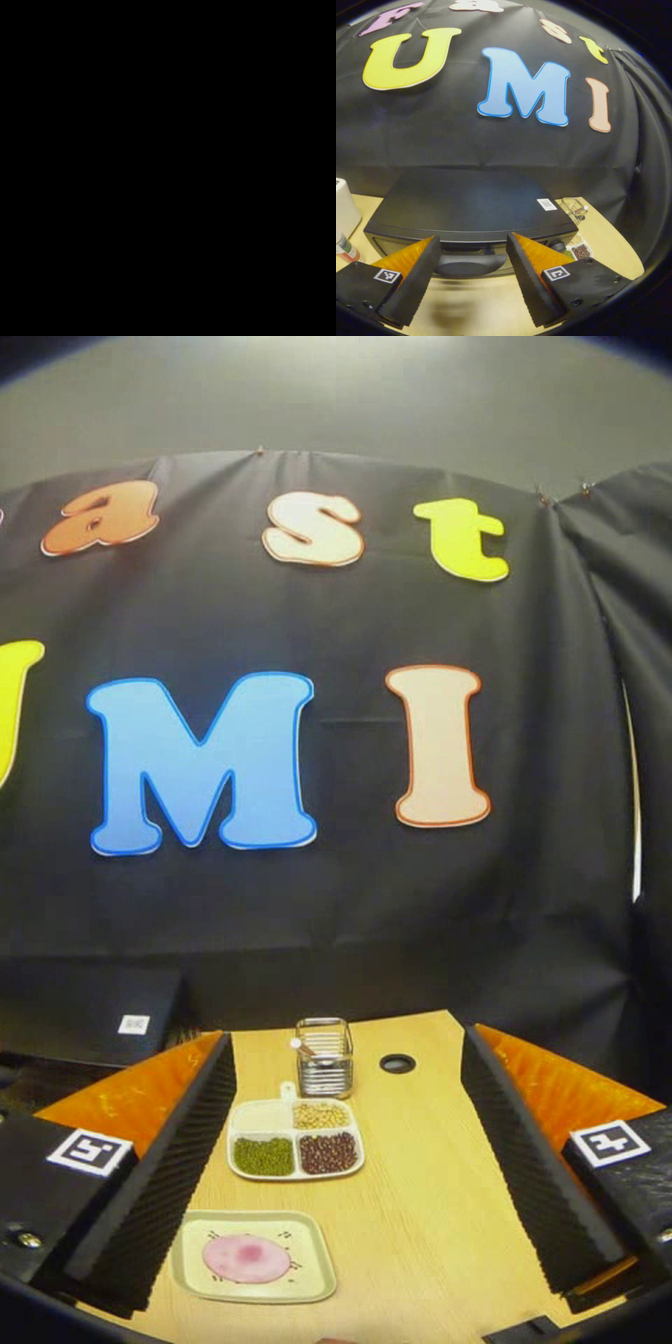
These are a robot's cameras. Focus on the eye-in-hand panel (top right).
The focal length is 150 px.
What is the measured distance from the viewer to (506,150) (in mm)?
498

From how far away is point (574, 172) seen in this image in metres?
0.628

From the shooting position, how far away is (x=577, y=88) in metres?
0.504

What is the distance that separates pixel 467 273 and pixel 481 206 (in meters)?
0.127

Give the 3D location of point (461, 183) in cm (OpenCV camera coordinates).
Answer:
(-8.8, 3.7, 30.0)

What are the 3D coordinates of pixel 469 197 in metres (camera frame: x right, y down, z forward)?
(-0.061, 0.060, 0.257)

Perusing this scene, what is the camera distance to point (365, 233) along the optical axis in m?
0.113

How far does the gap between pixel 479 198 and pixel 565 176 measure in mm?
480

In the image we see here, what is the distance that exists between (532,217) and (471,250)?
0.366 feet

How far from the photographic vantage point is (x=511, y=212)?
23.4cm

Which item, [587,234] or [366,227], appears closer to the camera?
[366,227]

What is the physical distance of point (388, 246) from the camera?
0.134 metres

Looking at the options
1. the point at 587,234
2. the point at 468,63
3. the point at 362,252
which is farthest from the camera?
the point at 587,234

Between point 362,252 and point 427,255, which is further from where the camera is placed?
point 362,252

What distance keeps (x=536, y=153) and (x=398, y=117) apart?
1.591 ft

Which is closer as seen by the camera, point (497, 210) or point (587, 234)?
point (497, 210)

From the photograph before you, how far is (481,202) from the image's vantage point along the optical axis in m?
0.248

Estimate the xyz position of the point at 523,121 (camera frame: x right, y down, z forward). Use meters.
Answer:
(0.071, -0.176, 0.483)

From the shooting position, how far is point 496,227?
0.631ft

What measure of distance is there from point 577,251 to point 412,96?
716mm

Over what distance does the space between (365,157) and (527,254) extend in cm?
55.9

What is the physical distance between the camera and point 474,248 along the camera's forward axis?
16.2 cm

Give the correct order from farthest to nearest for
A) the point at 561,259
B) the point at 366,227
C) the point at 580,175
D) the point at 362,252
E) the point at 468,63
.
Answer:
the point at 580,175, the point at 468,63, the point at 362,252, the point at 366,227, the point at 561,259
